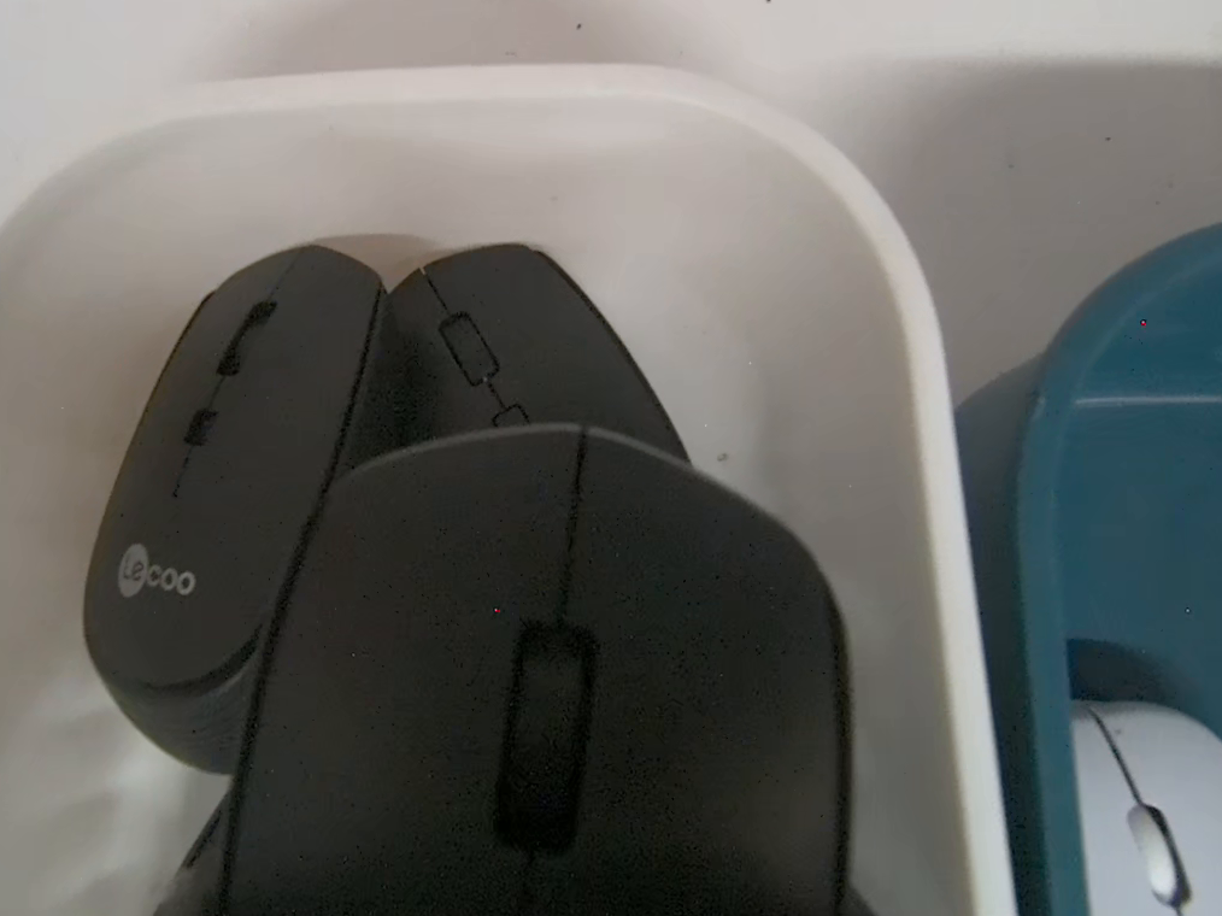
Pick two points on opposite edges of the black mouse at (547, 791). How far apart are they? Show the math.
True size ≈ 5.4 cm
Edge pixels: (233, 791), (847, 791)
Apparent size = 847 − 233 = 614 px
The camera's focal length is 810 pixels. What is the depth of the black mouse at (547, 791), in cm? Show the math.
Distance from the camera = focal length × true size ÷ apparent size = 810 × 5.4 ÷ 614 = 7.1 cm
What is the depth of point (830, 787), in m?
0.07
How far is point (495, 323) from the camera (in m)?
0.17
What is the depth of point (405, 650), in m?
0.07
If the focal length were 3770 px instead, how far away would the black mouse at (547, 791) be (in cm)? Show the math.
Distance from the camera = focal length × true size ÷ apparent size = 3770 × 5.4 ÷ 614 = 33.2 cm
